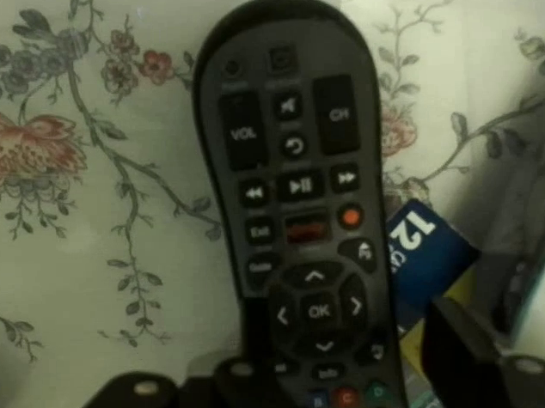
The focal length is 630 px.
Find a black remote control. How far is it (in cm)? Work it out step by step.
Pixel: (286, 91)
Opposite edges: (228, 246), (384, 230)
Size in pixels = sqrt((384 - 228)^2 + (246 - 230)^2) = 157 px
Physical size: about 4.2 cm
Depth = focal length * physical size / size in pixels = 630 * 4.2 / 157 = 16.9 cm
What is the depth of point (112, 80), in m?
0.195
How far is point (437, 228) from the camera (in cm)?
20.8
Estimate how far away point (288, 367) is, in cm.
17.6
